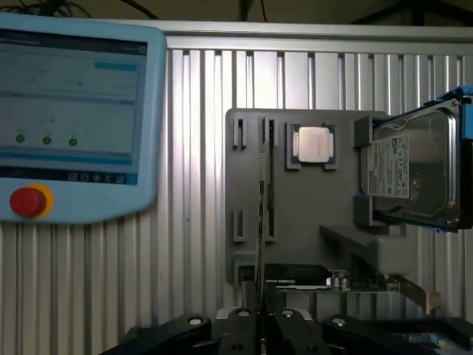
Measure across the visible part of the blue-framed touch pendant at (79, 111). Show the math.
Actual size ≈ 22.8 cm
Edges: (75, 223), (83, 20)
Apparent size = sqrt((83 - 75)^2 + (223 - 20)^2) = 203 px
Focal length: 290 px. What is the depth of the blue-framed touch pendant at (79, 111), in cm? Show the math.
Depth = focal length * actual size / apparent size = 290 * 22.8 / 203 = 32.6 cm
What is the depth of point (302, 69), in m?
0.37
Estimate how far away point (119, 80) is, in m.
0.33
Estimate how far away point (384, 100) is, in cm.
37.7
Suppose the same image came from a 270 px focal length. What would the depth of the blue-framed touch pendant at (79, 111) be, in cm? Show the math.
Depth = focal length * actual size / apparent size = 270 * 22.8 / 203 = 30.3 cm
